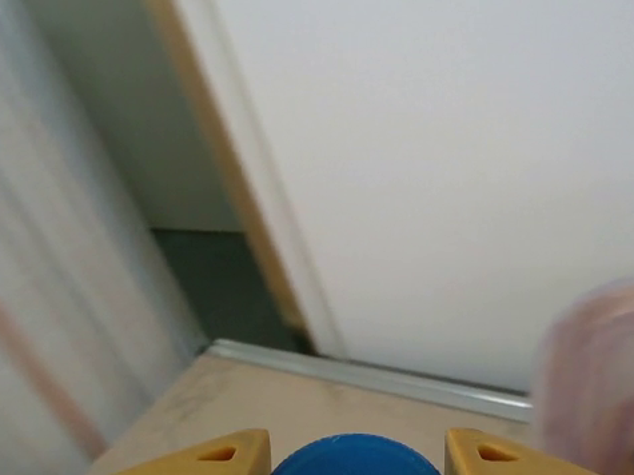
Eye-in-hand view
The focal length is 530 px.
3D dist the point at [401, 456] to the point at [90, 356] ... 92.7 centimeters
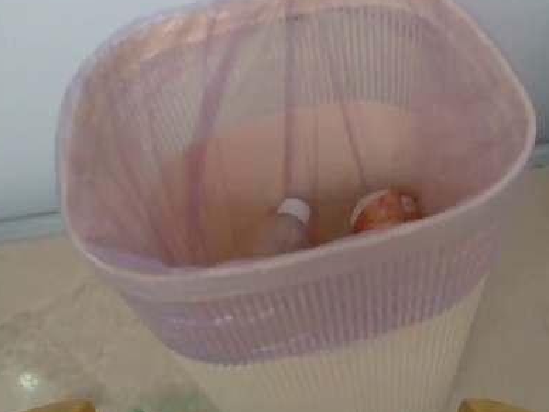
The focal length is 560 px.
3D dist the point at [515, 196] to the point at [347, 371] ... 15.0 centimeters
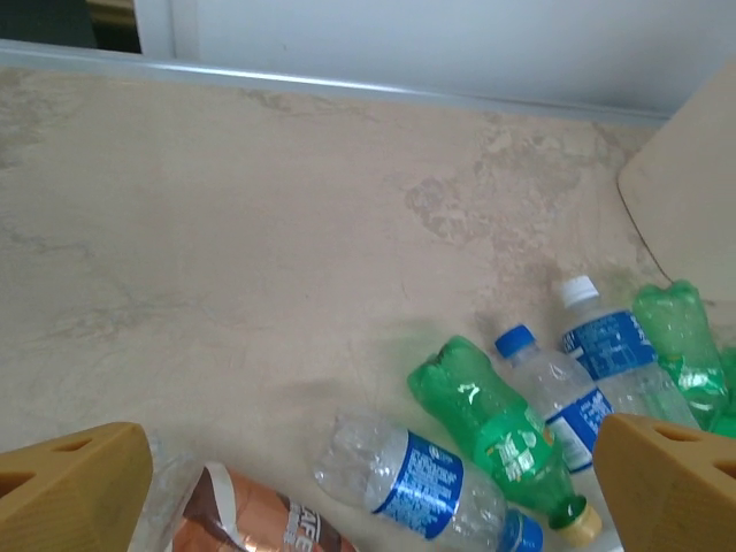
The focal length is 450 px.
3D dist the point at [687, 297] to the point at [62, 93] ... 59.9 centimeters
